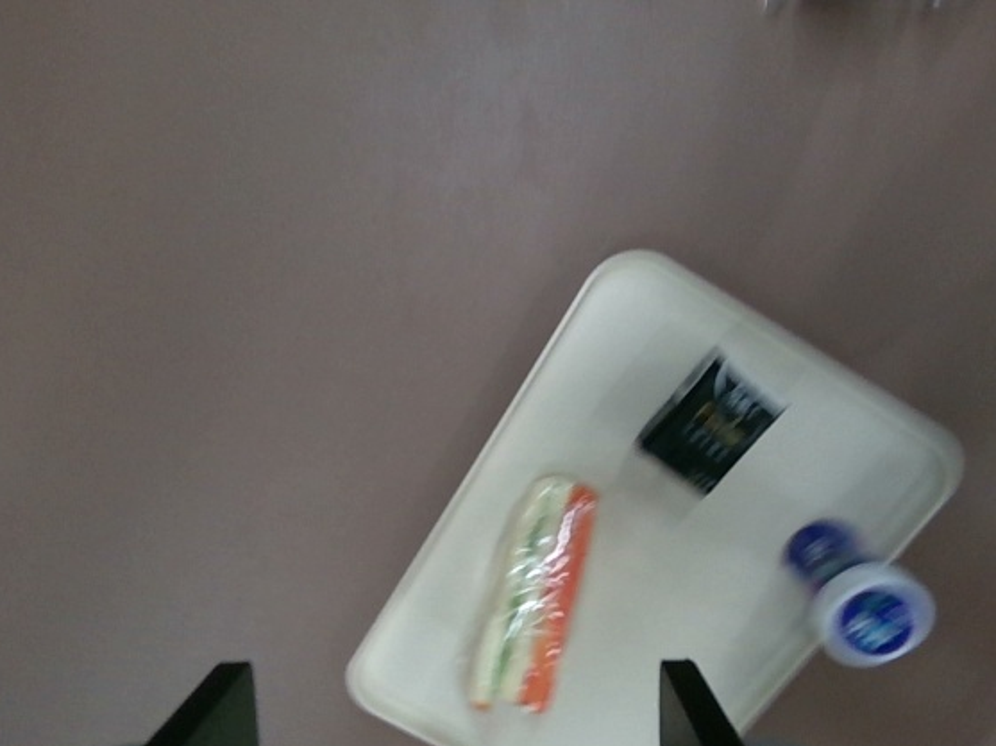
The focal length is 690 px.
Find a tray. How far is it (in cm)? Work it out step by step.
Location: (687, 582)
Opposite edges: (478, 459), (803, 661)
Span in pixels = √((803 − 478)² + (661 − 459)²) = 383 px
Actual span ≈ 26.9 cm
Distance from the camera = focal length × actual span / span in pixels = 690 × 26.9 / 383 = 48.5 cm
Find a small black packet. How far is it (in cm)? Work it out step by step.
Location: (716, 415)
Opposite edges: (670, 467), (746, 381)
Span in pixels = √((746 − 670)² + (467 − 381)²) = 115 px
Actual span ≈ 6.6 cm
Distance from the camera = focal length × actual span / span in pixels = 690 × 6.6 / 115 = 39.6 cm
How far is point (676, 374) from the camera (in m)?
0.423
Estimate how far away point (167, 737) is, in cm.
10.9
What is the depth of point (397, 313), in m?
0.425
